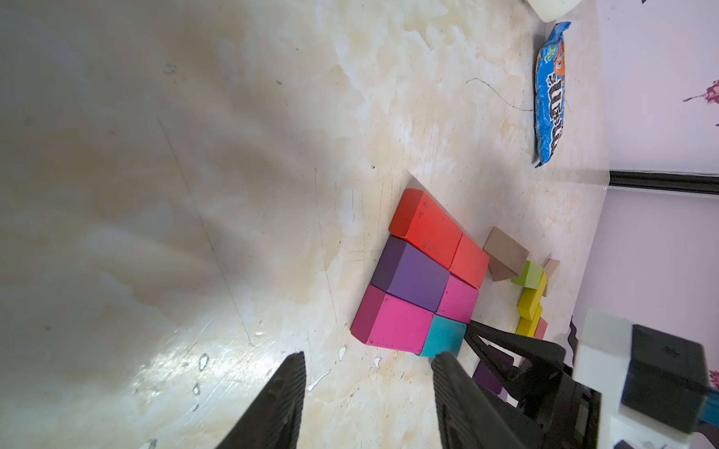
The point at 583,355 is how far from the camera in meters? No need to be exact.
=> about 0.14 m
Is the gap between the camera and the point at 237,324 smaller than 0.2 m?
=> yes
What distance is the point at 615,113 from the camera at in meters? No need to be exact.
=> about 0.55 m
Let me know the depth of the point at 340,163. Report lengths in meters. No need to be exact.
=> about 0.13 m
What's the 3D distance the point at 555,68 to the point at 583,355 in meters? No need to be exact.
=> about 0.26 m
Using depth, how far is the point at 237,324 from the point at 615,113 in meters? No need to be exact.
=> about 0.77 m
depth of the point at 555,68
Report lengths in meters. No need to be exact.
=> about 0.26 m
